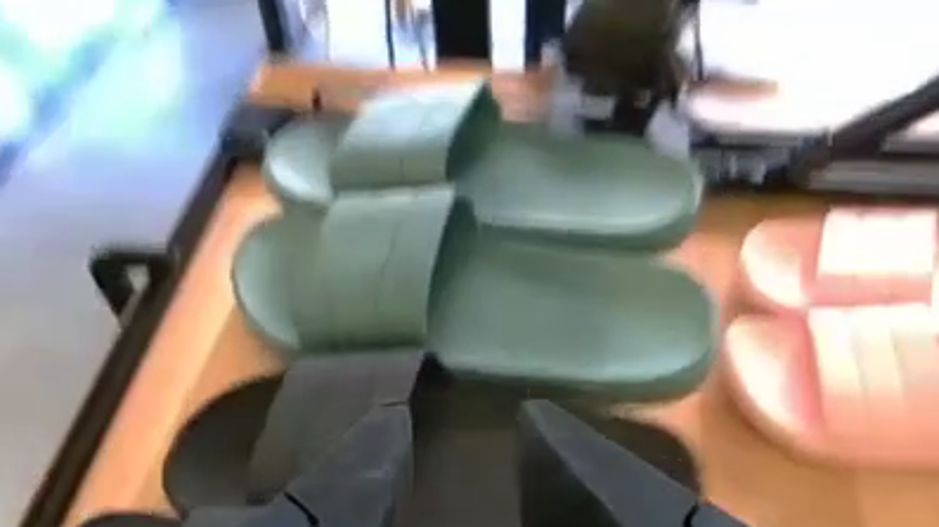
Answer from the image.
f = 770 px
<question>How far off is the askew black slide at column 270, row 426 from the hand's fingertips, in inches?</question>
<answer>About 8.9 in from the askew black slide at column 270, row 426.</answer>
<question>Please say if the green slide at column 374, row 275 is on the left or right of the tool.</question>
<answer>Pretty sure it's left.</answer>
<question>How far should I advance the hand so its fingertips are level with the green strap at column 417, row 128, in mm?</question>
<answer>Around 352 mm to go.</answer>
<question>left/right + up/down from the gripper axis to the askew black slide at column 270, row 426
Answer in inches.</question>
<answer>The sideways and vertical offset from the gripper's axis to the askew black slide at column 270, row 426 is 2.3 in to the left and 4.1 in down.</answer>
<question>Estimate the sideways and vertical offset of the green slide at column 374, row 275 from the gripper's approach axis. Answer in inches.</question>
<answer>The sideways and vertical offset from the gripper's axis to the green slide at column 374, row 275 is 0.6 in to the left and 2.3 in down.</answer>
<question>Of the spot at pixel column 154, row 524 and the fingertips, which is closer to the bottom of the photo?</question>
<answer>The spot at pixel column 154, row 524 is nearer the bottom of the photo than the fingertips.</answer>
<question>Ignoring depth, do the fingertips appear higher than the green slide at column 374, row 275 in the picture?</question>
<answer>No.</answer>
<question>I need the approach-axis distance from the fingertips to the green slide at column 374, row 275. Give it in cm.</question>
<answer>About 26.3 cm, forward only.</answer>
